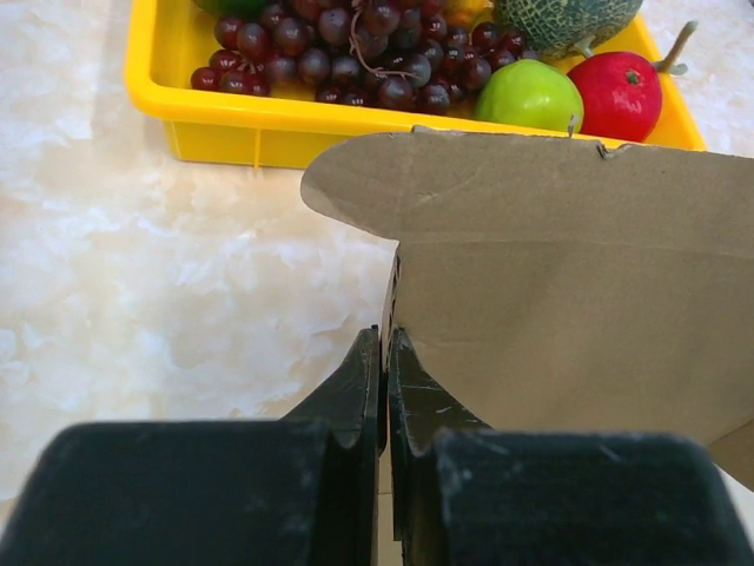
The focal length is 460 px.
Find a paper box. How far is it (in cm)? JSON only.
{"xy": [571, 289], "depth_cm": 15.6}
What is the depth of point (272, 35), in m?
0.277
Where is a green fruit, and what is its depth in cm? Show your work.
Position in the image: (527, 93)
Edge pixels: (485, 86), (582, 101)
Size in pixels = √((582 − 485)² + (101 − 86)²) = 98 px
Physical size ≈ 6.5 cm
Depth = focal length × physical size / size in pixels = 460 × 6.5 / 98 = 30.5 cm
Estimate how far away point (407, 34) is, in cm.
27.4
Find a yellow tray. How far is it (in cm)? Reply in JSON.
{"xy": [210, 126], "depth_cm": 23.9}
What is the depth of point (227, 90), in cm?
26.9
